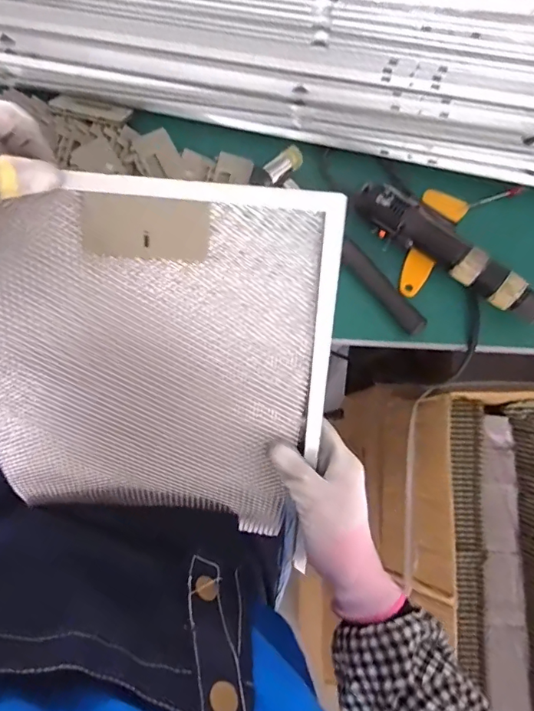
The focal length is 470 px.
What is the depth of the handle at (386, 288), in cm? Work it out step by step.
Edge pixels: (342, 247), (420, 332)
Actual size: about 12.6 cm
Apparent size = sqrt((420 - 342)^2 + (332 - 247)^2) = 115 px
Distance = focal length * actual size / apparent size = 470 * 12.6 / 115 = 51.5 cm
